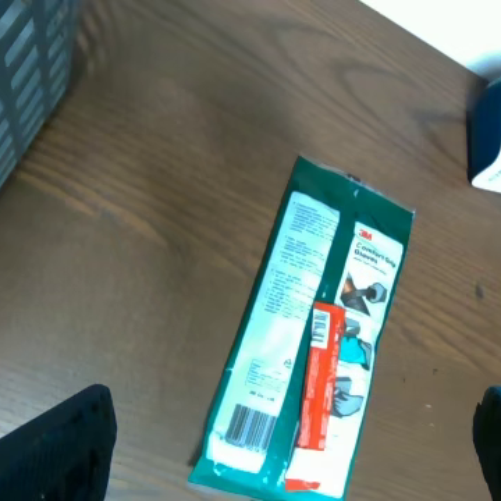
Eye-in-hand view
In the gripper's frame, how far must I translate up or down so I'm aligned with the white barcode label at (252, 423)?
Down by 21.5cm
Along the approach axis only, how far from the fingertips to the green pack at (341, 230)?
Approximately 32.9cm
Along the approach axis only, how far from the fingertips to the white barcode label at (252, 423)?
Approximately 19.7cm
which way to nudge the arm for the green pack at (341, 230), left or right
Right
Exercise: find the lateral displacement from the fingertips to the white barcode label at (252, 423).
Left by 3.2cm
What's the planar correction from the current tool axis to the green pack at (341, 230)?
Right by 4.7cm, down by 10.1cm
